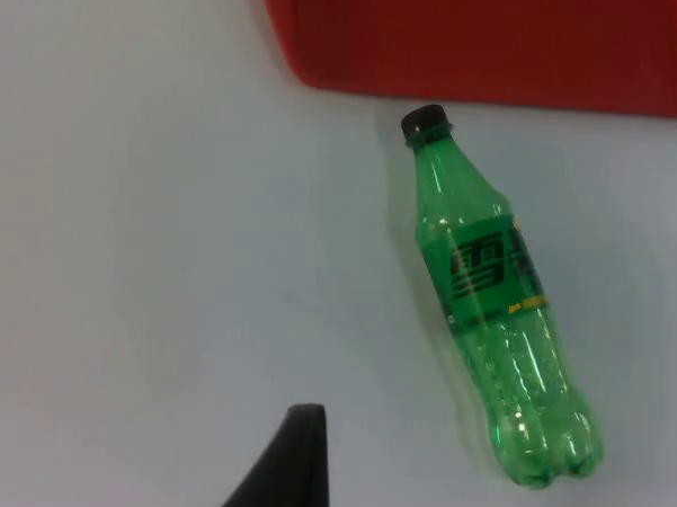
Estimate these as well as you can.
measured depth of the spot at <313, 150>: 45.6 centimetres
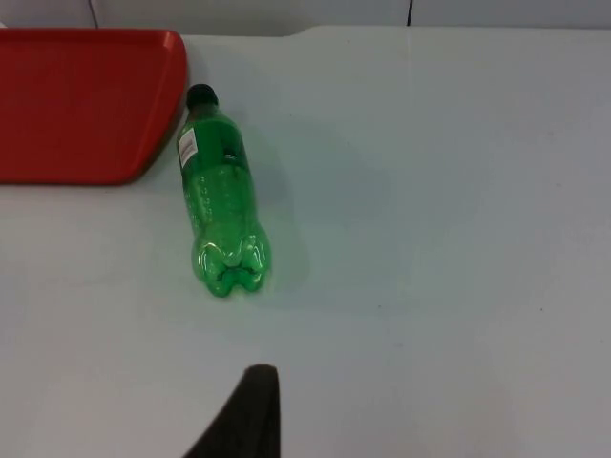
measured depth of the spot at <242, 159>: 50.8 centimetres
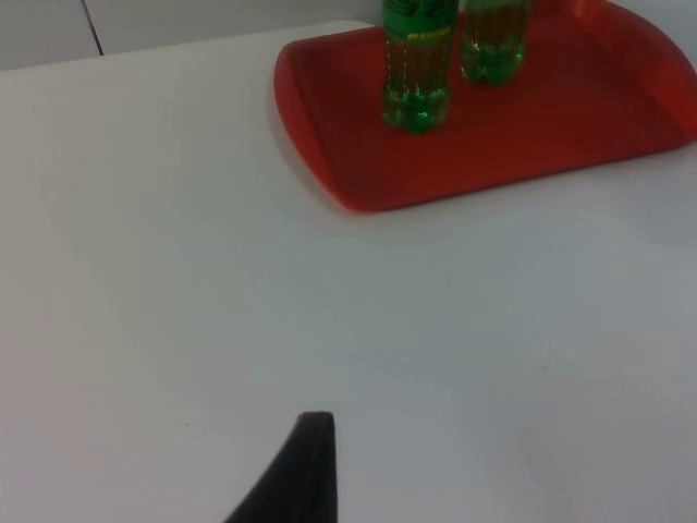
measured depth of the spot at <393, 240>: 53.6 centimetres
